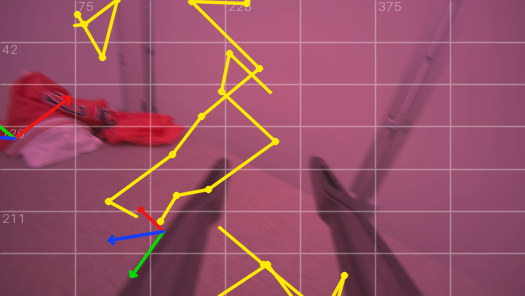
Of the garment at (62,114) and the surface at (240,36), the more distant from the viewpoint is the surface at (240,36).
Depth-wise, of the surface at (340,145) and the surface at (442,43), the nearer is the surface at (442,43).
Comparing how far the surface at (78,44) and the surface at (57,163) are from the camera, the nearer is the surface at (57,163).
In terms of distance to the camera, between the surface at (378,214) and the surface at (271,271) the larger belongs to the surface at (378,214).
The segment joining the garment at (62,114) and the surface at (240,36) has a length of 0.527 metres.
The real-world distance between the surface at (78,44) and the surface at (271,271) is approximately 0.939 metres.
